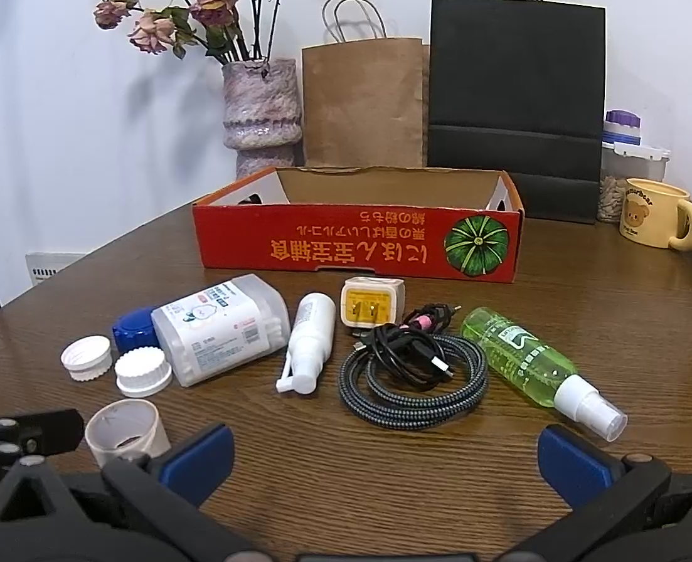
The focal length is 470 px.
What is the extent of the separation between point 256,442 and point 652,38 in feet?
2.641

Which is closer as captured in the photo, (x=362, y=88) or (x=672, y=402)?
(x=672, y=402)

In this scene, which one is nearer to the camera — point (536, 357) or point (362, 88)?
point (536, 357)

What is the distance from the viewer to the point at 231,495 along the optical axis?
0.674 ft

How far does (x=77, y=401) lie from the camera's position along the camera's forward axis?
0.279m

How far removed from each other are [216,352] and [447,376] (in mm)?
146

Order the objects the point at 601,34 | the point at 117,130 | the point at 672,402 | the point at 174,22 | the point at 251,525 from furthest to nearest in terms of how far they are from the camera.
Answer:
the point at 117,130 > the point at 174,22 > the point at 601,34 > the point at 672,402 > the point at 251,525

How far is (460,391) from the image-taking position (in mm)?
242

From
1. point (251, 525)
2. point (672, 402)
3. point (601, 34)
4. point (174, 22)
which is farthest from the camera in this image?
point (174, 22)

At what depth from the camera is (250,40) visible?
0.730m

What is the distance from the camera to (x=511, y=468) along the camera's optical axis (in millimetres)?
211

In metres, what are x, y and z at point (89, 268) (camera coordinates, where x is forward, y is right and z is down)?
(0.530, -0.328, -0.021)

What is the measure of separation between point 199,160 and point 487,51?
59.6cm

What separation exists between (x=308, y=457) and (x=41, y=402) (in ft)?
0.687

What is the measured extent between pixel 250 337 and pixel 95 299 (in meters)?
0.248

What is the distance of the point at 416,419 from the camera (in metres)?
0.240

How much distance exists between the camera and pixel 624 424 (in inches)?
8.14

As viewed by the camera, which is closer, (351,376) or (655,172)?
(351,376)

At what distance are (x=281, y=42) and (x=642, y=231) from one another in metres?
0.670

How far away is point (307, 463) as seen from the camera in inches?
8.91

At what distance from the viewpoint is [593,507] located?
6.2 centimetres

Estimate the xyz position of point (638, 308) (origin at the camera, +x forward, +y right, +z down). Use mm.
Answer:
(361, 263, 21)

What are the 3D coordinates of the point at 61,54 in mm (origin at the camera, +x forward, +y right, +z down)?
(900, -718, -573)
